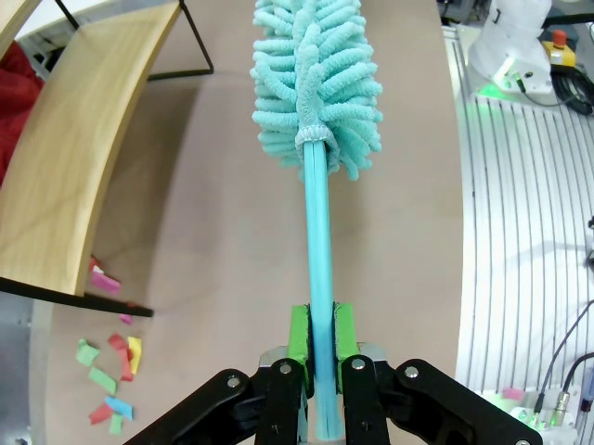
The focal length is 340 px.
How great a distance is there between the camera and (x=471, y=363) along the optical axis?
48.0 centimetres

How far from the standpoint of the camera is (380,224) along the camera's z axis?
41.9 centimetres

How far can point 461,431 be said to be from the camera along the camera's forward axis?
0.246ft

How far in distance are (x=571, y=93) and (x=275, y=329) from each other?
33.72 inches

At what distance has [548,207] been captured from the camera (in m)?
0.541

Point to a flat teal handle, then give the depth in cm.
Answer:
(317,279), 13.5 cm

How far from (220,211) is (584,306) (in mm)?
679

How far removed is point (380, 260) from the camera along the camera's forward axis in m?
0.407

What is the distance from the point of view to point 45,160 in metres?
0.313

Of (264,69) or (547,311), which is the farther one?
(547,311)

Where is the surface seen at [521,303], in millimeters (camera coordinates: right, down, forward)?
(386, 132, 497)

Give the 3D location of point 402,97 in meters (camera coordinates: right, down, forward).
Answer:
(0.152, -0.199, 0.473)

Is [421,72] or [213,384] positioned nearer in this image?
[213,384]

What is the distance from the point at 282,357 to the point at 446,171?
1.313ft

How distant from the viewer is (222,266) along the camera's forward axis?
0.423 meters

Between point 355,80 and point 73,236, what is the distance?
295 millimetres

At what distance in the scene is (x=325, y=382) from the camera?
0.132 m

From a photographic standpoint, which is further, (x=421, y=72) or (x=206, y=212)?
(x=421, y=72)
